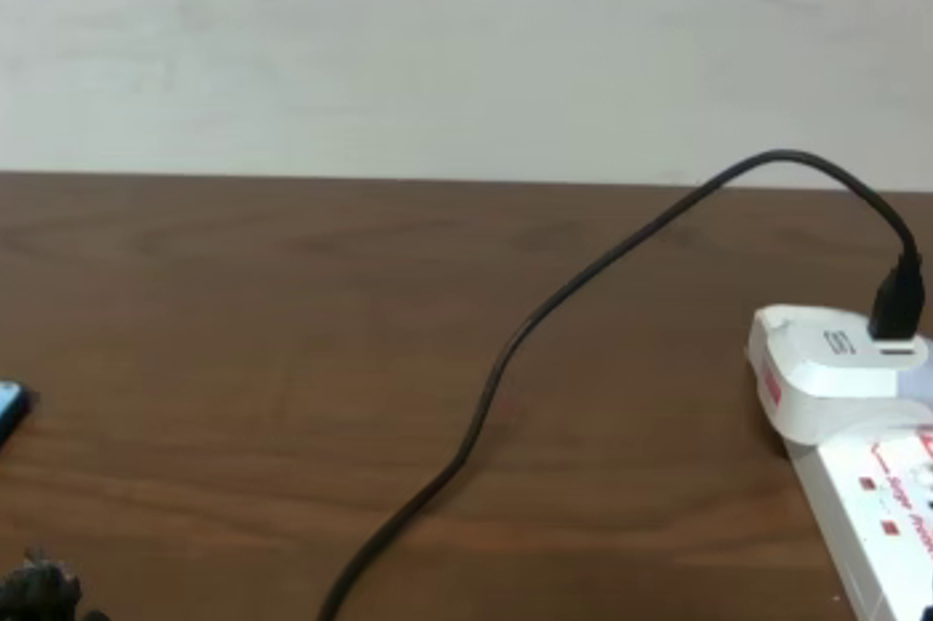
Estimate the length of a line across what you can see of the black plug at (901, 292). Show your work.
Physical size ≈ 3.5 cm
Edge pixels: (888, 340), (912, 253)
Size in pixels = √((912 − 888)² + (340 − 253)²) = 90 px
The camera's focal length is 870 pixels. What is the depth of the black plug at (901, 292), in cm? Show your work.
Distance = focal length × physical size / size in pixels = 870 × 3.5 / 90 = 33.8 cm
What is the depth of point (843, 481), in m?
0.316
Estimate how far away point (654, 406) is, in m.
0.396
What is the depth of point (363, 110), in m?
0.595
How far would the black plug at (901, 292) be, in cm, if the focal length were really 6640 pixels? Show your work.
Distance = focal length × physical size / size in pixels = 6640 × 3.5 / 90 = 258.2 cm
